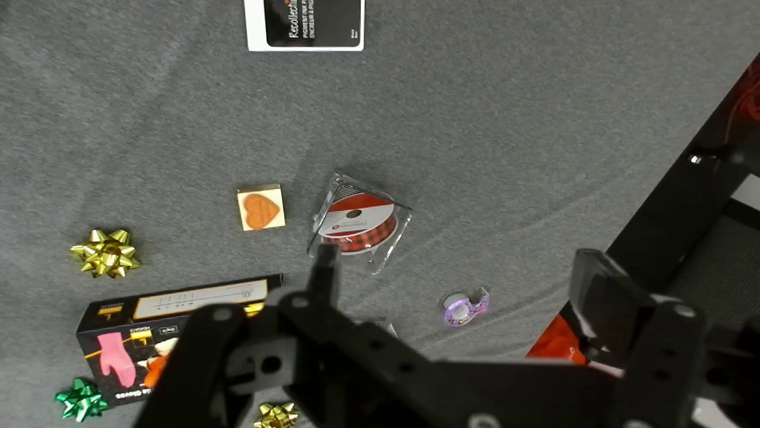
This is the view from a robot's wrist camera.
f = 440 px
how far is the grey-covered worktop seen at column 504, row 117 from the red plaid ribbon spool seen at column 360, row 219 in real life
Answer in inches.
9.6 inches
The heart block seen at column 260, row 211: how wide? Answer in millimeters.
52 millimeters
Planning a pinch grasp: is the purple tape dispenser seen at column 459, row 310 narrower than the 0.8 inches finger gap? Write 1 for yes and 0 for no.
0
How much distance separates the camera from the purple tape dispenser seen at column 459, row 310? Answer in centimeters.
71.0 centimeters
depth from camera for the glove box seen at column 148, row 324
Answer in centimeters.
53.9 centimeters
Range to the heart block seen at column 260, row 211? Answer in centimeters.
53.0 centimeters
